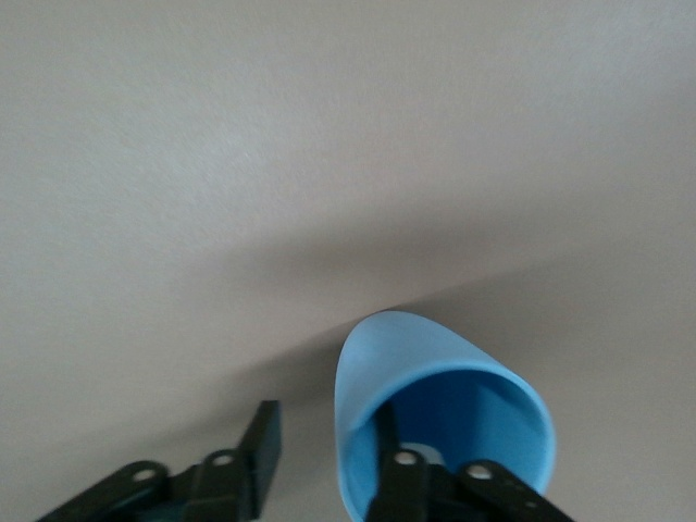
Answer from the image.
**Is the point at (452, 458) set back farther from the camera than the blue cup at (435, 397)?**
no

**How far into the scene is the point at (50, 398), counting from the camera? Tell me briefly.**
219 millimetres from the camera.

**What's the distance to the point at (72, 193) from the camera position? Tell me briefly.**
About 201 millimetres from the camera.

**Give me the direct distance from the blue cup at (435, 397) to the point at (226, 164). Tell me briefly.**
Around 161 millimetres.

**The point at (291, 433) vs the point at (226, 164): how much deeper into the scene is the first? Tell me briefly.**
Depth difference is 32 millimetres.

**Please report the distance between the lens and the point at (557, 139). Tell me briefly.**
About 227 millimetres.

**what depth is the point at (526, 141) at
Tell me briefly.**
Somewhere near 225 millimetres.

